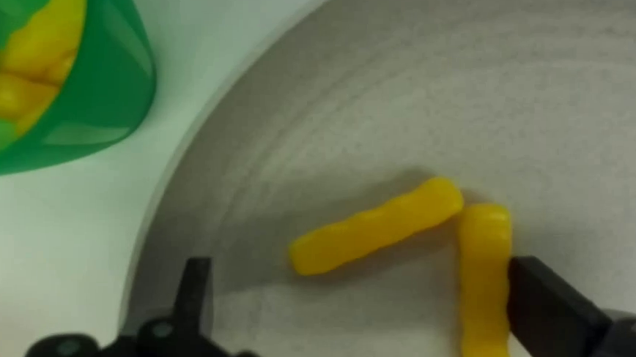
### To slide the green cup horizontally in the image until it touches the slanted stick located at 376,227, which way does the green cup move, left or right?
right

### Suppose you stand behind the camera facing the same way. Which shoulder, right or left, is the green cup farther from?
right

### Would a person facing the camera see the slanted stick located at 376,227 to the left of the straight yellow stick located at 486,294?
no

